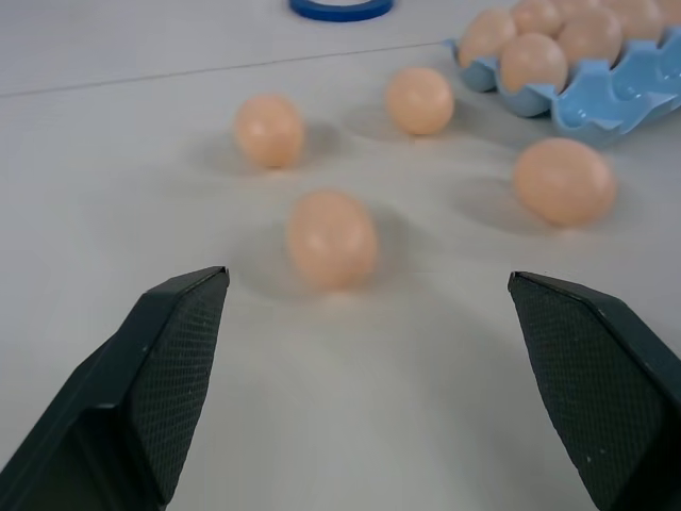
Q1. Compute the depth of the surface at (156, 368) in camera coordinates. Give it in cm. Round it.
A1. 6

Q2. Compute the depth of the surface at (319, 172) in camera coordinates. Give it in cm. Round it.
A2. 24

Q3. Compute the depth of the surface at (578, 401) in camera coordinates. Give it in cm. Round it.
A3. 7

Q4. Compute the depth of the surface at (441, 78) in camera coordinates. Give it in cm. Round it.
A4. 25

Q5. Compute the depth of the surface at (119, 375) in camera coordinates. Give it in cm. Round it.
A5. 6

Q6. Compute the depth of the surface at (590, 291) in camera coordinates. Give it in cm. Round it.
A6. 8

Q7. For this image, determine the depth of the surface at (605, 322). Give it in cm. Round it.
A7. 7

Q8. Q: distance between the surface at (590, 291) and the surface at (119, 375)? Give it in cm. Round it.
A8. 8

